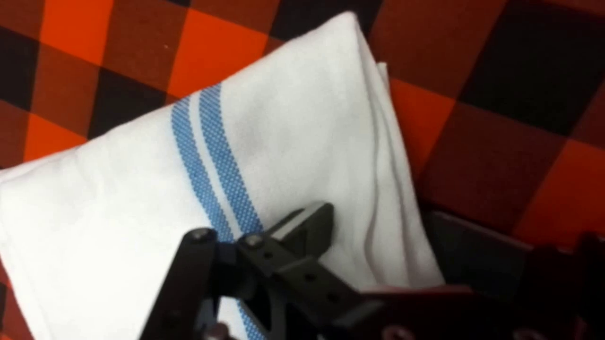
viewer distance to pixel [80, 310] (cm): 19
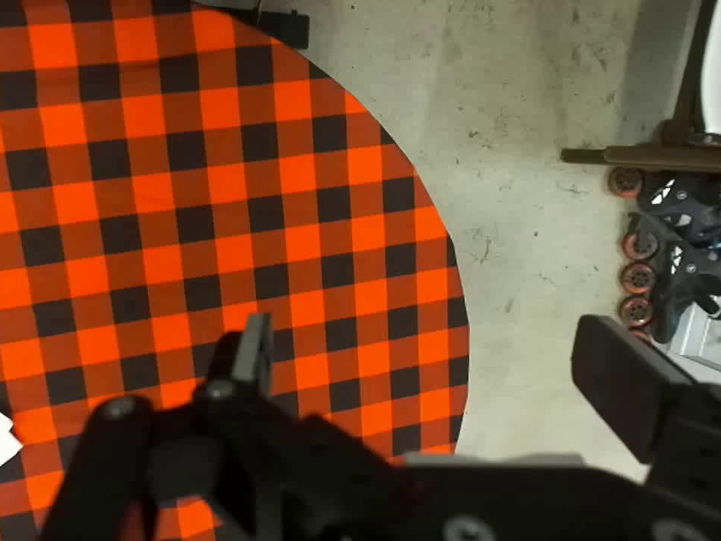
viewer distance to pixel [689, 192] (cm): 160
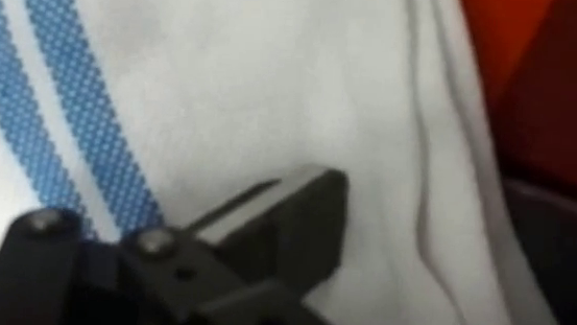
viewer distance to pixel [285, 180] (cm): 14
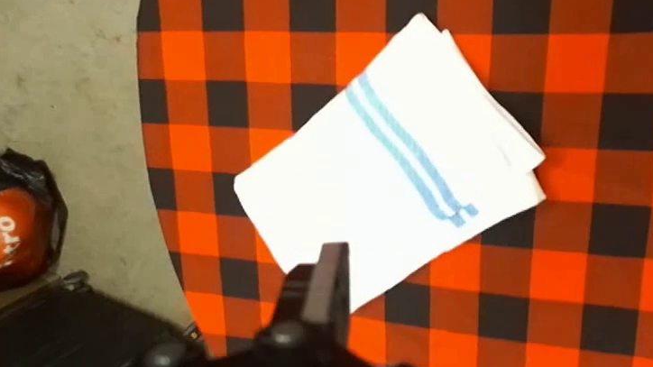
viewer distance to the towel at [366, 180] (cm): 53
